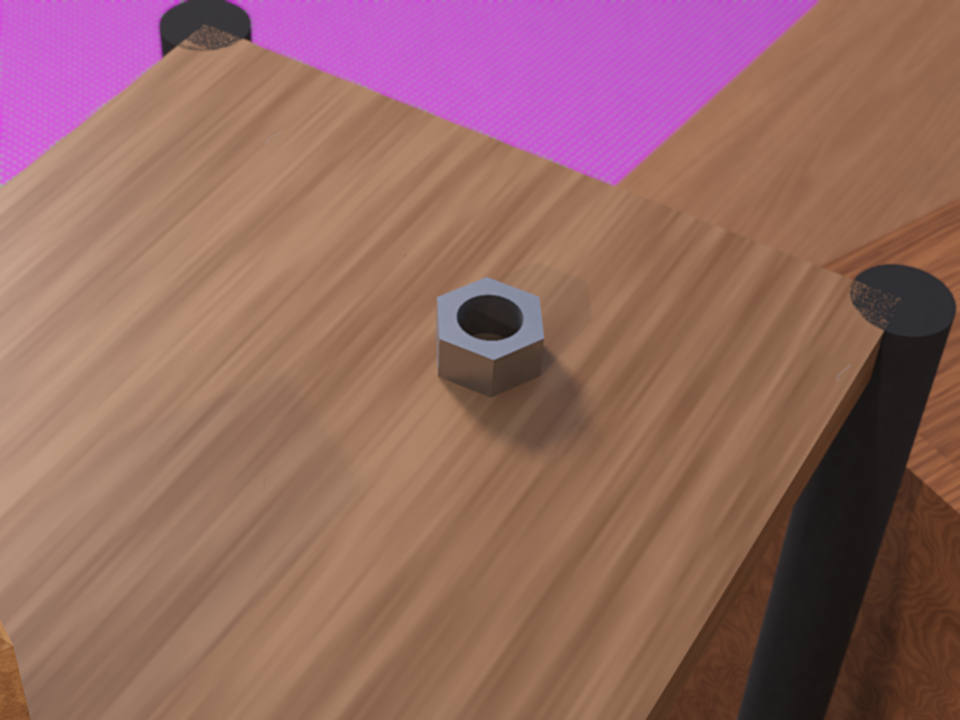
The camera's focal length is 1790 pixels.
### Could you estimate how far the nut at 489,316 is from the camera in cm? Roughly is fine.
roughly 34 centimeters

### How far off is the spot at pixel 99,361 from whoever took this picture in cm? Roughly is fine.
roughly 33 centimeters

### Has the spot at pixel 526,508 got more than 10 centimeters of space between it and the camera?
yes

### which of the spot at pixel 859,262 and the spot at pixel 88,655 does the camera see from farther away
the spot at pixel 859,262

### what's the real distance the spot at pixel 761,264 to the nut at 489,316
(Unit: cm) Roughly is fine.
roughly 6 centimeters

